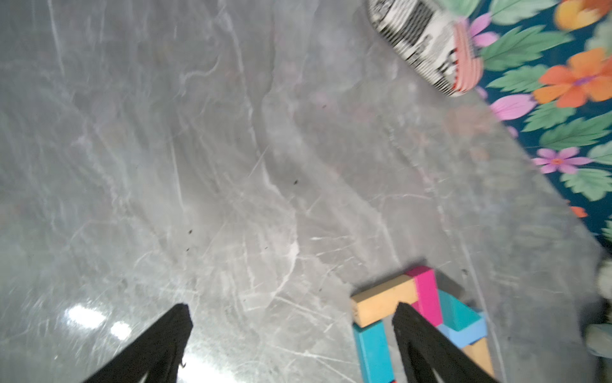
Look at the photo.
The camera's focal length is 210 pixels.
Prompt: is the gripper right of the teal triangle
Format: JSON
Response: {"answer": false}

Prompt: Would you say the tan block at x=375, y=304 is less than 260 mm from the gripper's fingertips? Format: JSON
Response: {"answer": true}

Prompt: How far left or right of the fingertips is the light blue block at x=370, y=339 (mm)? Format: JSON Use signs: + is left.
Response: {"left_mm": -74}

Prompt: To grab the magenta block at x=428, y=305, do I steer left or right? Format: JSON
Response: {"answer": "right"}

Prompt: Would a 190 mm advance of the TCP along its approach vector fall short of the teal triangle? Format: JSON
Response: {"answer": false}

Prompt: How far must I push the gripper forward so the fingertips line up with the light blue block at x=370, y=339 (mm)? Format: JSON
Response: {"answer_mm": 69}

